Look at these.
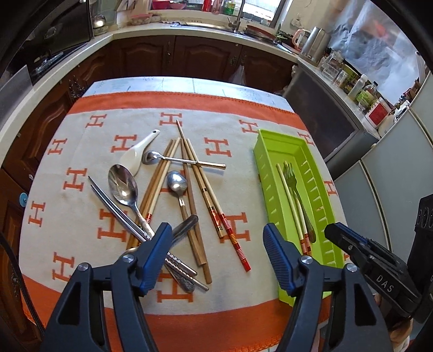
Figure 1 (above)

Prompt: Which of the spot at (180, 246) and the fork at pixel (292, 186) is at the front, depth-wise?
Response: The spot at (180, 246)

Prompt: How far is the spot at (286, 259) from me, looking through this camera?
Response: About 74 mm

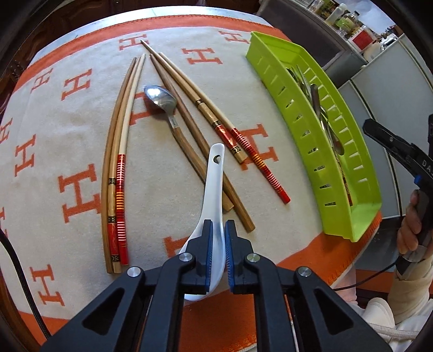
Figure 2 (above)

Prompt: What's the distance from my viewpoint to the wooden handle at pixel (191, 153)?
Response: About 140 mm

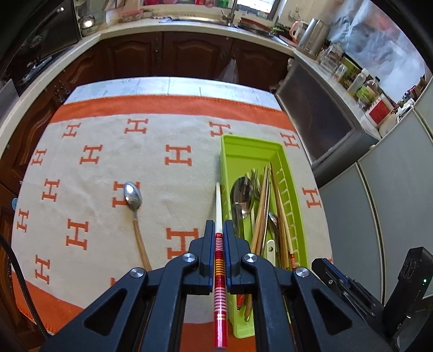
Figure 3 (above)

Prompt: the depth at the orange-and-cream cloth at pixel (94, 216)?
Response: About 205 mm

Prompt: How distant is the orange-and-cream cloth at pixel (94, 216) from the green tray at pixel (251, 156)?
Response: About 295 mm

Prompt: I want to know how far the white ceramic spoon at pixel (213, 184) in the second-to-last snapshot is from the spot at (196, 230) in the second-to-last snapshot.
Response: About 39 mm

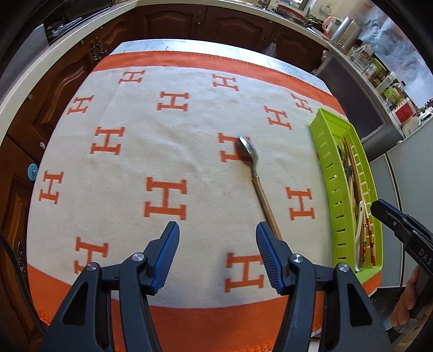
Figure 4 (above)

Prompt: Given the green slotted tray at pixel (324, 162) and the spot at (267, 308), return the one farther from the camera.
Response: The green slotted tray at pixel (324, 162)

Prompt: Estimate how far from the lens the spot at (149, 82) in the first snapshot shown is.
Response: About 390 mm

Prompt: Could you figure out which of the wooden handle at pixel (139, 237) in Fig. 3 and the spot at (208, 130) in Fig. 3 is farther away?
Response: The spot at (208, 130) in Fig. 3

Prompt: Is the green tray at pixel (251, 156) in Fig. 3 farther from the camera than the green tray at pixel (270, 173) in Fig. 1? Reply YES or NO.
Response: YES

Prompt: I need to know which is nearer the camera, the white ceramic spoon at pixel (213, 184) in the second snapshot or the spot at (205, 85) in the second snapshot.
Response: The white ceramic spoon at pixel (213, 184) in the second snapshot

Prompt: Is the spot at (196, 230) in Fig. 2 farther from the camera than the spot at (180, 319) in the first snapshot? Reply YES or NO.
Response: NO

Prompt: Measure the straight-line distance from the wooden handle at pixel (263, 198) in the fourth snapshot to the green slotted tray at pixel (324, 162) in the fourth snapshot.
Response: About 140 mm

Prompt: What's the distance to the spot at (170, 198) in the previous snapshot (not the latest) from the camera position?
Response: About 247 mm

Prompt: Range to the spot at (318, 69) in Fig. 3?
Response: About 576 mm

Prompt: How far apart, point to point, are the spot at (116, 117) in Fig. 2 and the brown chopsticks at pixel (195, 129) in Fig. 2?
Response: About 79 mm

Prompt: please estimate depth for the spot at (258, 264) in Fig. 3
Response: About 74 mm

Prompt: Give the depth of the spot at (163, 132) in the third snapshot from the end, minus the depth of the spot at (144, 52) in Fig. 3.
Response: -476 mm

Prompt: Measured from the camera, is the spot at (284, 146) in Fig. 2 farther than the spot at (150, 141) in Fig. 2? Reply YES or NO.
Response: YES

